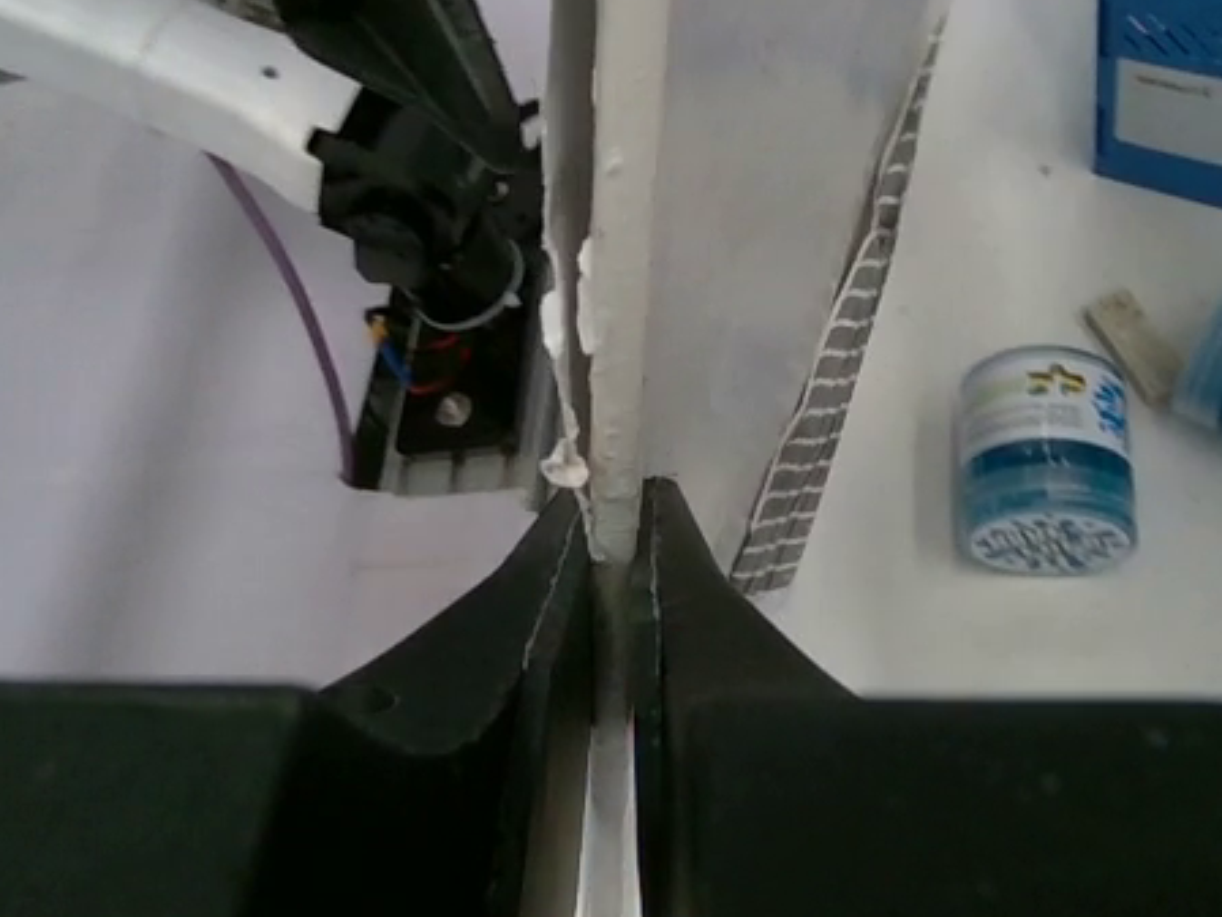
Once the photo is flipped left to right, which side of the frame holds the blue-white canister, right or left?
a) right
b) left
b
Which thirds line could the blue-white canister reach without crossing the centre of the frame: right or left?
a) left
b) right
b
